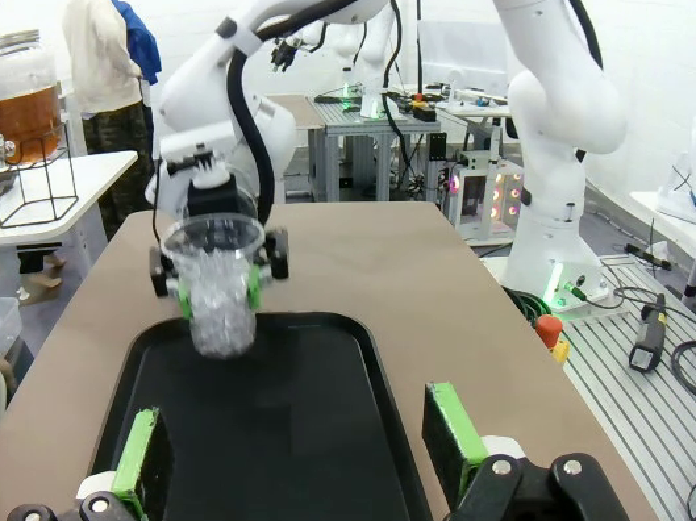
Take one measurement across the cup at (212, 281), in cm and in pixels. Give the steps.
Physical size ~ 13.0 cm
Opposite edges: (212, 215), (212, 357)
Size in pixels = 357 - 215 = 142 px
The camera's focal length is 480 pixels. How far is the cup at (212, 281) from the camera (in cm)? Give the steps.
Depth = focal length * physical size / size in pixels = 480 * 13.0 / 142 = 43.9 cm
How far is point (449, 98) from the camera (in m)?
2.394
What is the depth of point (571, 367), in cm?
61.8
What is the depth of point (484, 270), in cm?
65.5
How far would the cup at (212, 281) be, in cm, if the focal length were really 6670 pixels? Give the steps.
Depth = focal length * physical size / size in pixels = 6670 * 13.0 / 142 = 610.6 cm
